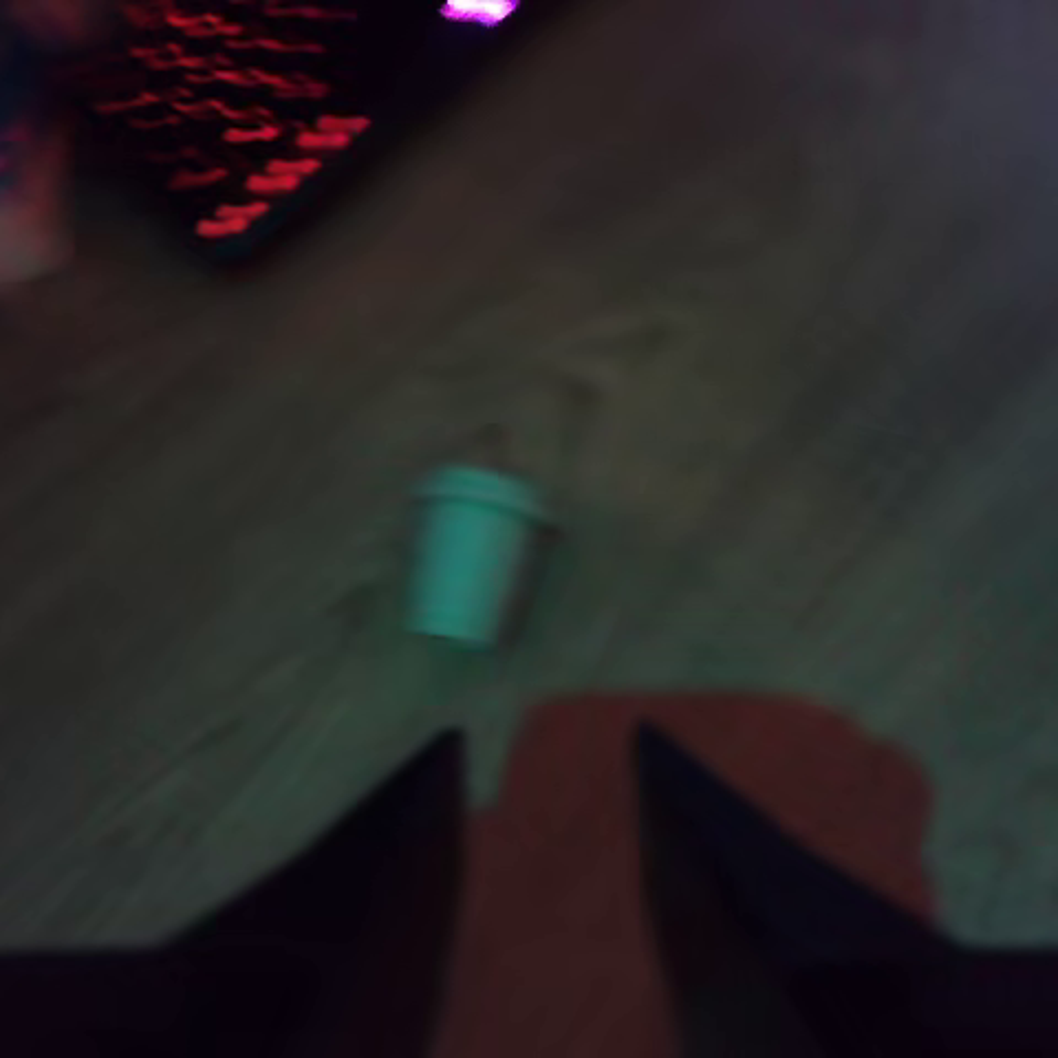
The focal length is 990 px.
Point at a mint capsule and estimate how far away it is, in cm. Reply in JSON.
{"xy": [470, 554], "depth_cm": 25.5}
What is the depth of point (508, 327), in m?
0.319
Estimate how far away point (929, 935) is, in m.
0.078
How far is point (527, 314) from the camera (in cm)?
31.8
